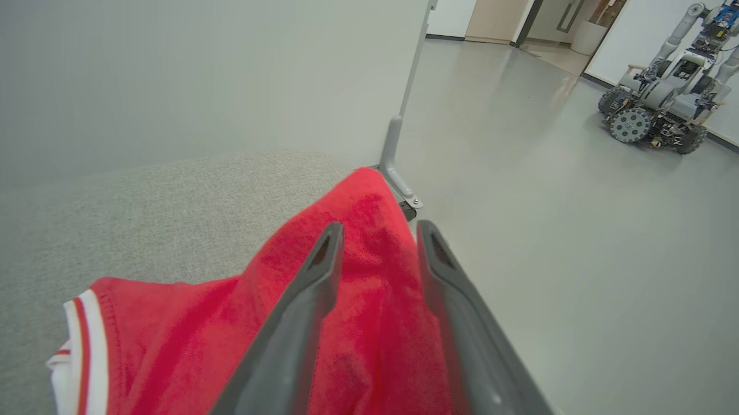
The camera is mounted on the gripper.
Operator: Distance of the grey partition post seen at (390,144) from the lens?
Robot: The depth is 84.4 centimetres.
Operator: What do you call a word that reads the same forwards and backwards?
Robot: A palindrome
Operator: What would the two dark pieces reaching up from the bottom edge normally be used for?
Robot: They are normally used to grasp and pick up objects.
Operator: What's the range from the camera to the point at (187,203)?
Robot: I'd say 26.2 centimetres.
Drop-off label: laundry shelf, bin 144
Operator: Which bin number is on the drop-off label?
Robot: The label says bin 144.
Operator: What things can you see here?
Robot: I can see a red piece of fabric with a striped edge, two gripper fingers, a grey panel, and a wheeled robot on a grey floor.
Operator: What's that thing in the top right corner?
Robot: A wheeled robot with arms
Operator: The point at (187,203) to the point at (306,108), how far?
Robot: Looks like 43.5 centimetres.
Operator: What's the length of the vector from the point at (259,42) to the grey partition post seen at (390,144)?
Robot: That's roughly 44.5 centimetres.
